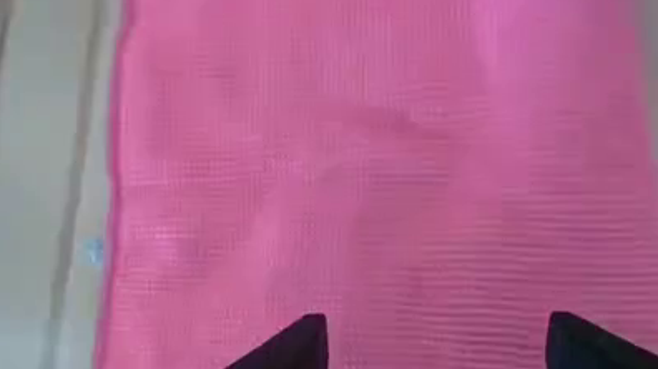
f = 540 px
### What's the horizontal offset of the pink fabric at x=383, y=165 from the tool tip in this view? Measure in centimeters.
left by 1.4 cm

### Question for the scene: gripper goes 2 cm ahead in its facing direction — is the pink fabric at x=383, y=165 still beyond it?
yes

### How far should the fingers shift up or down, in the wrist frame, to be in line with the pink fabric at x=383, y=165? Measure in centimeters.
up by 2.3 cm

